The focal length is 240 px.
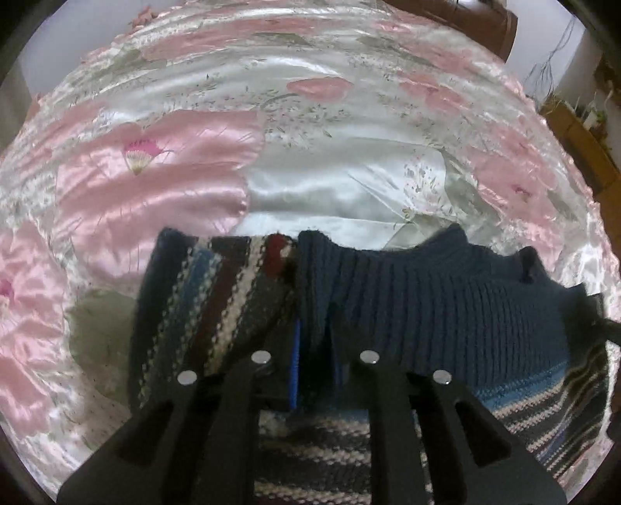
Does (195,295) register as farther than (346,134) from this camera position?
No

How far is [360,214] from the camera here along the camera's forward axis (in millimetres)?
164

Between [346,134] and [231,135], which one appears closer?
[231,135]

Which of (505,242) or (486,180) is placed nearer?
(505,242)

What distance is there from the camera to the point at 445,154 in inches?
8.77

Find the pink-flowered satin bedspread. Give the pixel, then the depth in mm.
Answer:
(318,186), 163 mm

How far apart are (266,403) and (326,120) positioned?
0.226m

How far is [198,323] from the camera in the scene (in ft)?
0.320

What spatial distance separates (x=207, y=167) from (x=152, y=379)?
0.460 ft

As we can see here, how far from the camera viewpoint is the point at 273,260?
121mm

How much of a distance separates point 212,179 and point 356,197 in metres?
0.103

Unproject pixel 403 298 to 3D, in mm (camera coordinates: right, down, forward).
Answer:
(53, 25, 129)

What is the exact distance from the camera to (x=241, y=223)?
0.143 meters

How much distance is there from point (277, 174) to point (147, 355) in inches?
5.49

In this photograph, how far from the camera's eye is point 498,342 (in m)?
0.121

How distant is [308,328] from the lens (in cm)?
10.2

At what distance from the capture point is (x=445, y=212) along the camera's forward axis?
18.5cm

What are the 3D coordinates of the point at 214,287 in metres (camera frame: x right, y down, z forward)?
(-0.046, 0.015, 0.107)
